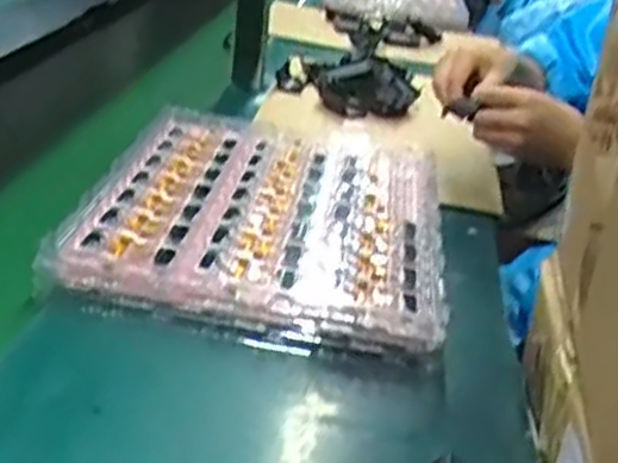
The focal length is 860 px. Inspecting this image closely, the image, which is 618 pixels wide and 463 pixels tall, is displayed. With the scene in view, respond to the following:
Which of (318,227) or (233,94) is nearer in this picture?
(318,227)

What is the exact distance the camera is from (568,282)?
645 millimetres

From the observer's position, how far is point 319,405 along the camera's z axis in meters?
0.584

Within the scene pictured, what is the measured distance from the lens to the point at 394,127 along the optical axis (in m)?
1.105

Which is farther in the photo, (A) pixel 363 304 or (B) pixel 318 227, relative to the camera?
(B) pixel 318 227

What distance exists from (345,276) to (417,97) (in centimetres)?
59.6

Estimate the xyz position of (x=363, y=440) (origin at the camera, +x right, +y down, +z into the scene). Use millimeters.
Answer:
(35, 133, 550)

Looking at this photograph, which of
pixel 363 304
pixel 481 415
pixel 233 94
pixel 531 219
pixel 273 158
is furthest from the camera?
pixel 531 219

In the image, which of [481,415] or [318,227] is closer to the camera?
[481,415]

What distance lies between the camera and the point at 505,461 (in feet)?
1.807

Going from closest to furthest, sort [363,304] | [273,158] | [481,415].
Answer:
[481,415]
[363,304]
[273,158]

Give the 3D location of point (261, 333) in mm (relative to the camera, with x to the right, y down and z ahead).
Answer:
(-34, 73, 617)

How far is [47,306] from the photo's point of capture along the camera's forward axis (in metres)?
0.617

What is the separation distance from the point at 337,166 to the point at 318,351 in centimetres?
29.8

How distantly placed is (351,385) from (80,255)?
0.220 meters

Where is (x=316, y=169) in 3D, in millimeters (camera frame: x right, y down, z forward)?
(7, -61, 853)

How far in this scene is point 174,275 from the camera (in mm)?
630

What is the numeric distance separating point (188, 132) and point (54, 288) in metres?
0.323

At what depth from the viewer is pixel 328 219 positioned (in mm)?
756

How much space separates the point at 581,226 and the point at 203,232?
0.287m

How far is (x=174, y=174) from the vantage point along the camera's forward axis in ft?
2.650

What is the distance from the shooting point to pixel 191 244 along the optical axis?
67.0 centimetres

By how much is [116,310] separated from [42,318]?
5.2cm
